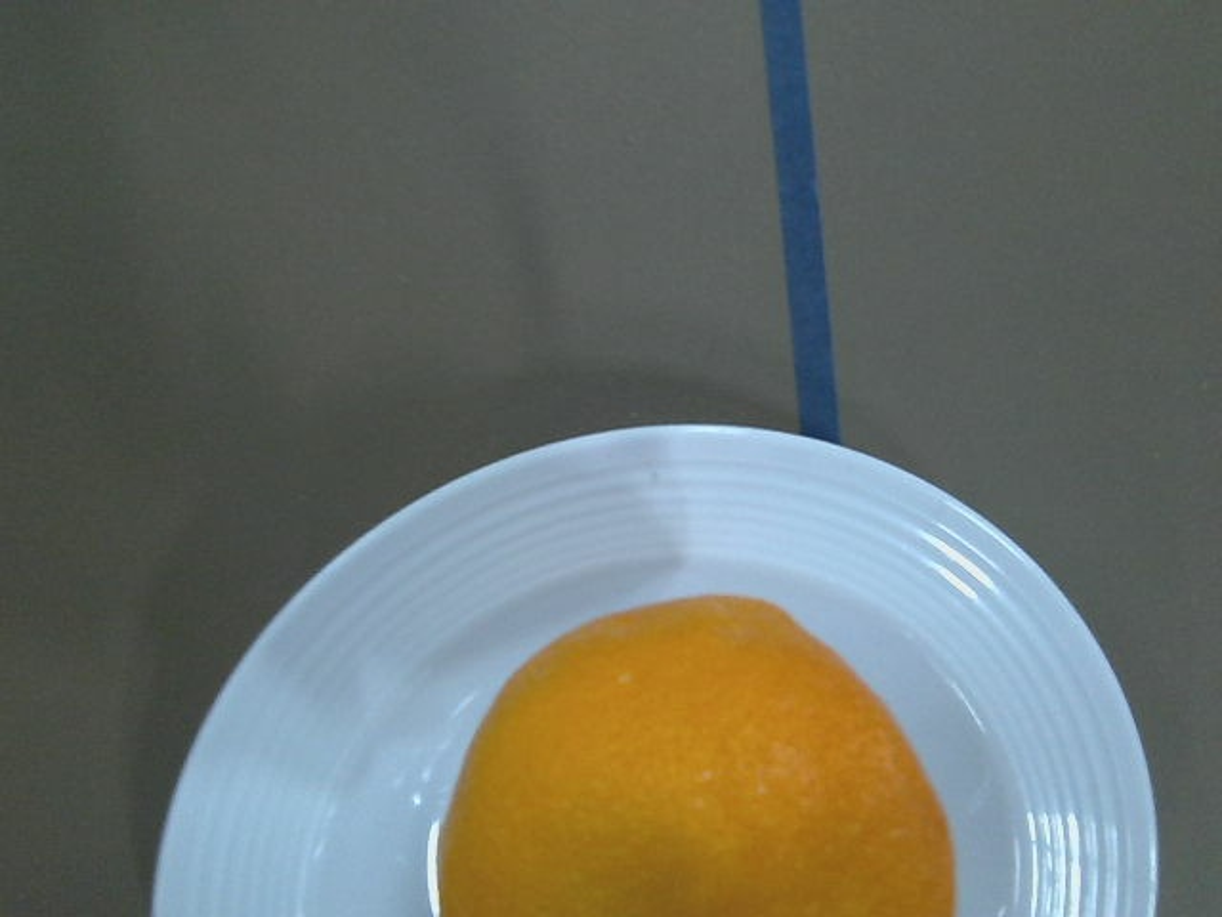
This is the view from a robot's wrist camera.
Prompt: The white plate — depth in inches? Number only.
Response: 7.6

